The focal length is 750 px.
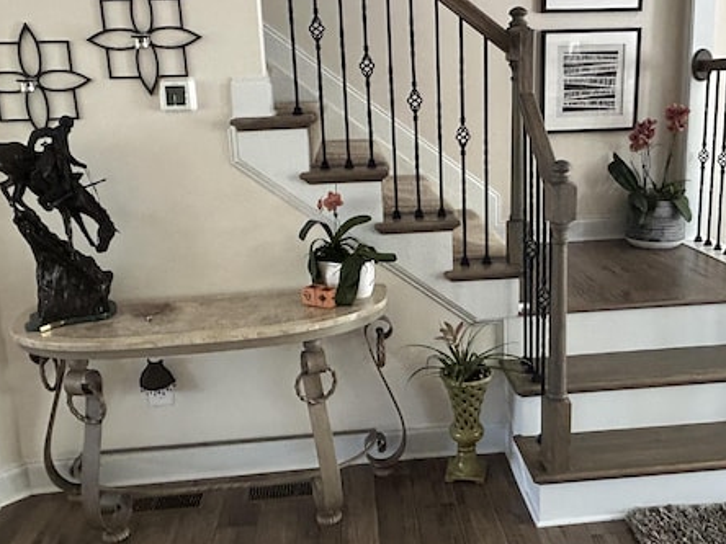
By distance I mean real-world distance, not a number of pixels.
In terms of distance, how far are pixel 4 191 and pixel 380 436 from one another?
1596 millimetres

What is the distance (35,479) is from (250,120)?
1.63 m

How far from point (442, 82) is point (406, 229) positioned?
4.81 feet

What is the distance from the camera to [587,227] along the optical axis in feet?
14.0

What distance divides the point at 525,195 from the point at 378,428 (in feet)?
3.63

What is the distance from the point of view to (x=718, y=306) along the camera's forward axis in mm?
2973

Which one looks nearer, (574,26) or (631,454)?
(631,454)

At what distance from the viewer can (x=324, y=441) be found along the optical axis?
262 cm

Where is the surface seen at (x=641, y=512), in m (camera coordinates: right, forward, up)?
(0.96, 2.53, -0.83)

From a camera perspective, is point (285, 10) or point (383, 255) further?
point (285, 10)

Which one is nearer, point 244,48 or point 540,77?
point 244,48

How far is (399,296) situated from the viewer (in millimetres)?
2940

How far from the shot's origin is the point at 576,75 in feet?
13.2

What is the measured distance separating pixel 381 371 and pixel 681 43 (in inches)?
101

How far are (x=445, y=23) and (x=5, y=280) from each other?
2.44 metres

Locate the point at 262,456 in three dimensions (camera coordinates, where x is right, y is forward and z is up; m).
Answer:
(-0.40, 3.05, -0.74)

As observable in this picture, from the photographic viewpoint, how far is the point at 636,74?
402 cm

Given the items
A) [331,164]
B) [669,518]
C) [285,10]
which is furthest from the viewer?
[285,10]

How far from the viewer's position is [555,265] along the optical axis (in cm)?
239

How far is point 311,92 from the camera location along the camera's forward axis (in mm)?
3877

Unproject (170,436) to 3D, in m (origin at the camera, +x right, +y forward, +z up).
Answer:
(-0.75, 3.03, -0.65)

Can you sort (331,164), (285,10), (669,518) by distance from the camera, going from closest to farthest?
(669,518)
(331,164)
(285,10)

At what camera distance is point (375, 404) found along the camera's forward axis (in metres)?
3.04
